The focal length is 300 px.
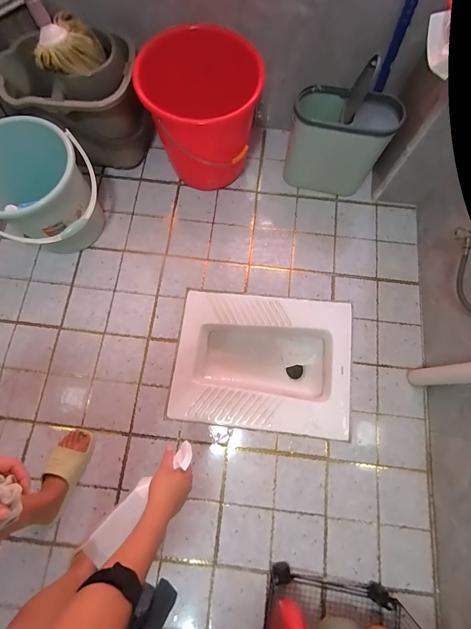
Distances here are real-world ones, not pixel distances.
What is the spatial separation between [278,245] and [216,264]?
0.775 ft

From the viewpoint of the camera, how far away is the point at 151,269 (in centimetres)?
102.4

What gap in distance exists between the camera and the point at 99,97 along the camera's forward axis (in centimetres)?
84.4

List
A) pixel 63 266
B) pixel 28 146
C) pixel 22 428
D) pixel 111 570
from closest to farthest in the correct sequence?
1. pixel 111 570
2. pixel 28 146
3. pixel 22 428
4. pixel 63 266

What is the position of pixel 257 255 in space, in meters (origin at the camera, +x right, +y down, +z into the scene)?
(0.077, -0.212, 1.069)

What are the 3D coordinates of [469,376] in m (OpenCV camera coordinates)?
(0.568, 0.151, 0.722)

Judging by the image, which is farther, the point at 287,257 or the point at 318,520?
the point at 287,257

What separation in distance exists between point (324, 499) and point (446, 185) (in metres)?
1.073

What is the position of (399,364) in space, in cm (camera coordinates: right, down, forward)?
(53.2, 16.3, 96.5)

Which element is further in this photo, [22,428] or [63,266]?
[63,266]

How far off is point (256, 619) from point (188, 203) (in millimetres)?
1281

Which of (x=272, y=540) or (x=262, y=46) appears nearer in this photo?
(x=272, y=540)

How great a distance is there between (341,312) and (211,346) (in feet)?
1.524

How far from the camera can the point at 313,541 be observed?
0.841 metres

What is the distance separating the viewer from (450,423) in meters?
0.856

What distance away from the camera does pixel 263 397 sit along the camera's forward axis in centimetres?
93.7

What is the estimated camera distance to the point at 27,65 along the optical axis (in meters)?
0.862

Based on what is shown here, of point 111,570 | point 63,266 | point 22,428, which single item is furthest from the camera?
point 63,266

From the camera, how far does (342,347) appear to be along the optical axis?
98.0 cm

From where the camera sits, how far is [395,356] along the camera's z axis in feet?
3.186

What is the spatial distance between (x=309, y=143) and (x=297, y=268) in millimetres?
395

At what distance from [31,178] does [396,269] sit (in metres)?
1.182

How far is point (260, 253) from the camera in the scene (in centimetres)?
107.0
